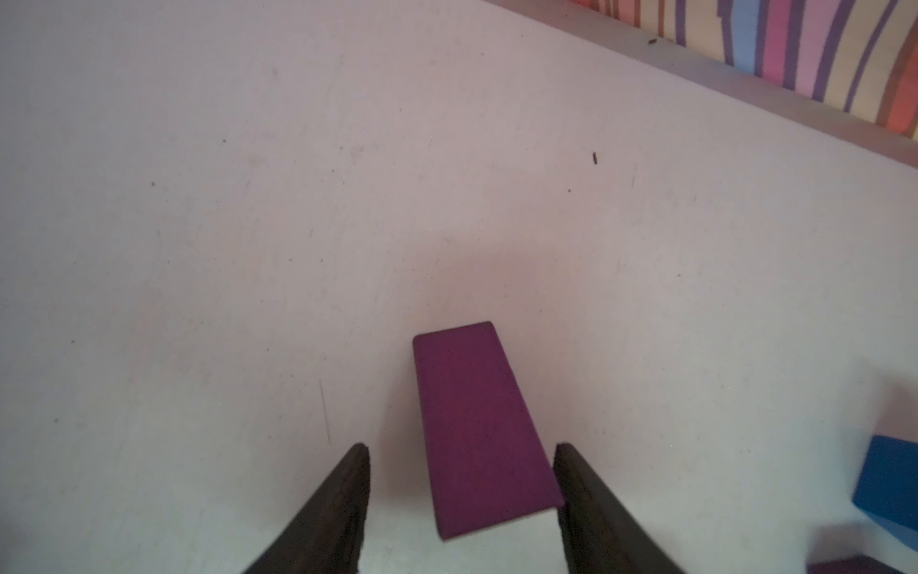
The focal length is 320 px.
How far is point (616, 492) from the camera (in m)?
0.117
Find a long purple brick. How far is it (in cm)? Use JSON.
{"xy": [492, 477], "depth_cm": 8.0}
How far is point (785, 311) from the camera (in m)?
0.137
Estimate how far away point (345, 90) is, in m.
0.125
